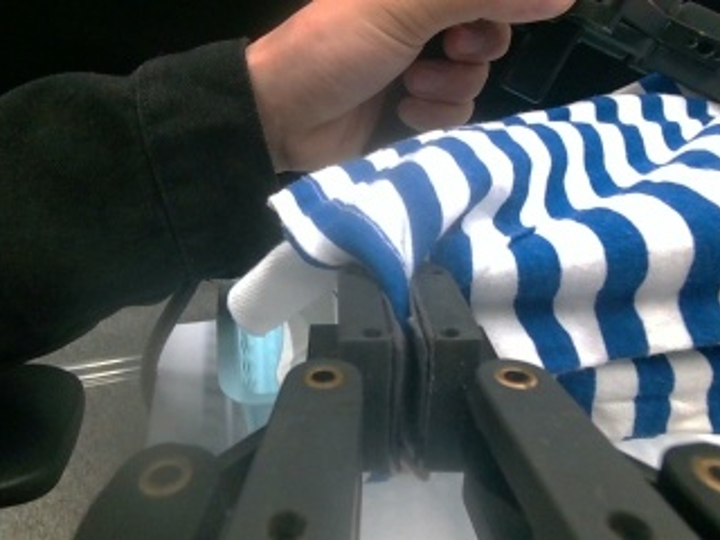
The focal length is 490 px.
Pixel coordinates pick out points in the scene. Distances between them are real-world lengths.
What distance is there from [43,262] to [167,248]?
1.87 inches

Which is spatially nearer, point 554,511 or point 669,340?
point 554,511

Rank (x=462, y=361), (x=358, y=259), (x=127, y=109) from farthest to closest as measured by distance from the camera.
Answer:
(x=127, y=109)
(x=358, y=259)
(x=462, y=361)

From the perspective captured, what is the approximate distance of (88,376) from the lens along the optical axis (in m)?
1.246

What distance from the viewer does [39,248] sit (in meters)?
0.190

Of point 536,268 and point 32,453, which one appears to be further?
point 32,453

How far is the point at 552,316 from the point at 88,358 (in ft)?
4.694

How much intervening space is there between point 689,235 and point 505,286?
0.044 m

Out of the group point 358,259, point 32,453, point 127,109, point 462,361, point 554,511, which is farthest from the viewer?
point 32,453

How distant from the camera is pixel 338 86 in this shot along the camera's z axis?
0.186 meters

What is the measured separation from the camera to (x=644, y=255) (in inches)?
4.54

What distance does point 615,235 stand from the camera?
0.383ft

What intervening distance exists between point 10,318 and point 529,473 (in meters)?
0.221

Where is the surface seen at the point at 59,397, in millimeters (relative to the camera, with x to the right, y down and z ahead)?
(-175, 74, 278)

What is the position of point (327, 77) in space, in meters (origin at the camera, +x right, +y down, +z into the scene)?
(-0.012, -0.073, 0.184)

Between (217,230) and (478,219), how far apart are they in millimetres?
120

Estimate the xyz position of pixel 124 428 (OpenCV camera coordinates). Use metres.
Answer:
(-0.549, 0.370, 1.121)

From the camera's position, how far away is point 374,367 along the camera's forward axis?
78 mm

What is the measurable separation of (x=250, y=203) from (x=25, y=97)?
0.308ft

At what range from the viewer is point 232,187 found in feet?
0.655

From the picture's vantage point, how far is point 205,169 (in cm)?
19.4

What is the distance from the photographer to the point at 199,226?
0.203 meters

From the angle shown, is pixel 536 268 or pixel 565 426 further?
pixel 536 268
